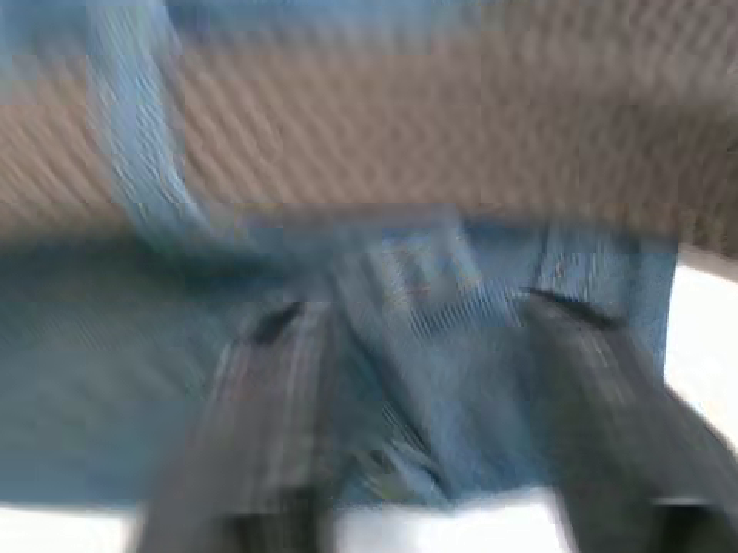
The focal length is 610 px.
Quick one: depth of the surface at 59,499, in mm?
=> The distance from the camera to the surface at 59,499 is 125 mm.
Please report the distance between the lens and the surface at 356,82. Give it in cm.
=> In camera coordinates, the surface at 356,82 has a depth of 10.6 cm.
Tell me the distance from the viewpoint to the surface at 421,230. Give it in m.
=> The estimated depth of the surface at 421,230 from the camera is 0.107 m.
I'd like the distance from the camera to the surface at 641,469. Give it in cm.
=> Along the camera's viewing axis, the surface at 641,469 is 6.2 cm out.
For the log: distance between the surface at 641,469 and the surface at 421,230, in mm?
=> A string stretched from the surface at 641,469 to the surface at 421,230 would measure 56 mm.
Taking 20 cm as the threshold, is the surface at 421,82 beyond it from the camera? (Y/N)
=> N
